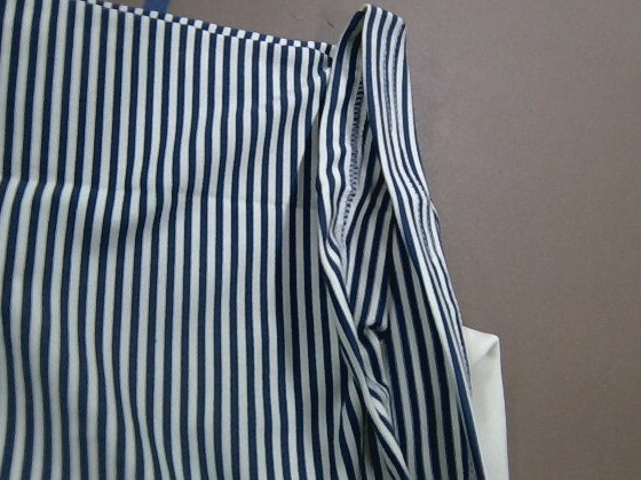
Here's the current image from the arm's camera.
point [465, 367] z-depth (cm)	20.9
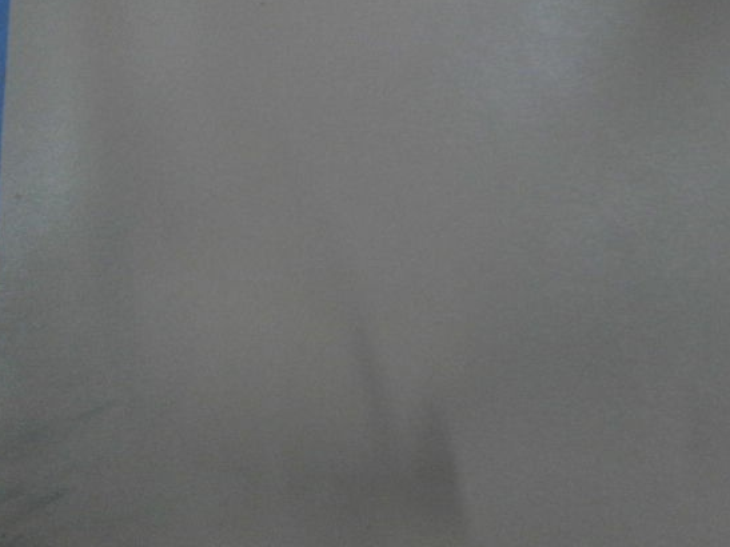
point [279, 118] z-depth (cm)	25.6
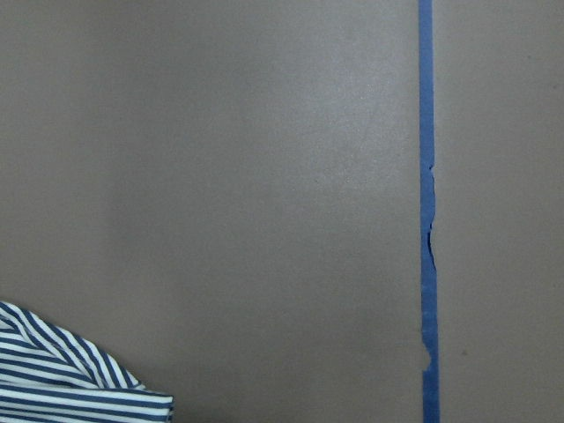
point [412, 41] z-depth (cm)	30.2
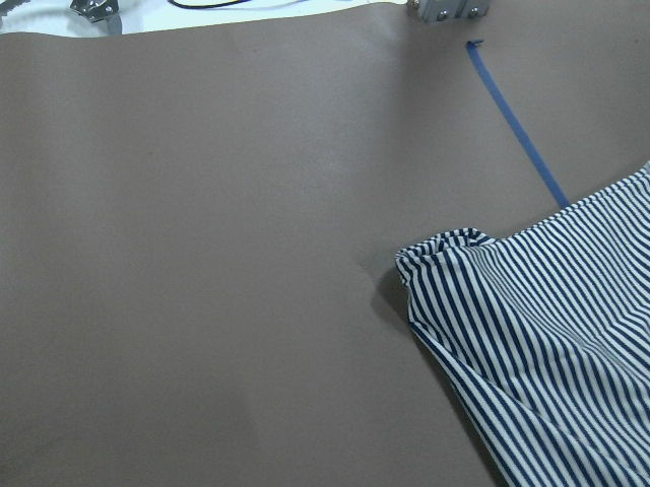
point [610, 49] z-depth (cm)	44.0
